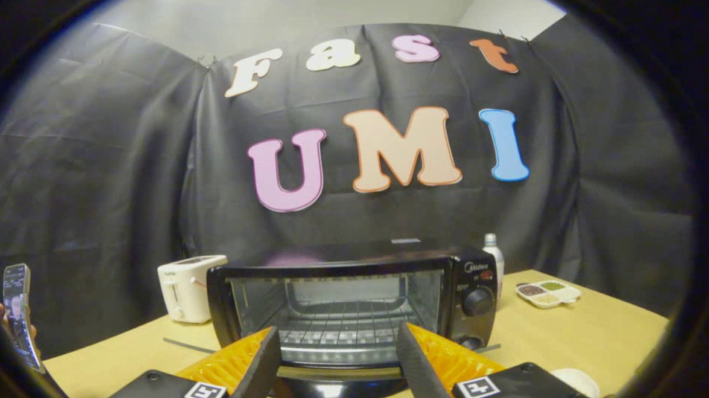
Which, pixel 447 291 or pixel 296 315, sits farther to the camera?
pixel 296 315

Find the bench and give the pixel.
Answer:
(574, 338)

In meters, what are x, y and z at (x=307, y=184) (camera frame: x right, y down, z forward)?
(-0.156, -0.057, 0.818)

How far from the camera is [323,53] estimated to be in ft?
2.958

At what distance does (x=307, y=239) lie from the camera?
80.0 centimetres

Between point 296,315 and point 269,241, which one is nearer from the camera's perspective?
point 296,315

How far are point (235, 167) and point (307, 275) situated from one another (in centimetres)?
80.1

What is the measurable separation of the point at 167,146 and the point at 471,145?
1.200 metres

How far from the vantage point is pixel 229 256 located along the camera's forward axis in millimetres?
840

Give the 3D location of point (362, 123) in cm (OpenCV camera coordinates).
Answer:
(2.9, -30.1, 80.2)

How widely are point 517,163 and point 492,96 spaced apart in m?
0.316

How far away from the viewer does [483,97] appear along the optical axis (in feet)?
2.480

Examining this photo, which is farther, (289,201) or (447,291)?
(289,201)

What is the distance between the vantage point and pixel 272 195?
842 mm

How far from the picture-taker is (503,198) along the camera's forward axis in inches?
28.23

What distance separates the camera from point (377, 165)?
30.70 inches

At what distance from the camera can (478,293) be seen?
0.743 feet

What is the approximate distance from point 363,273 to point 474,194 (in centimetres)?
63.3
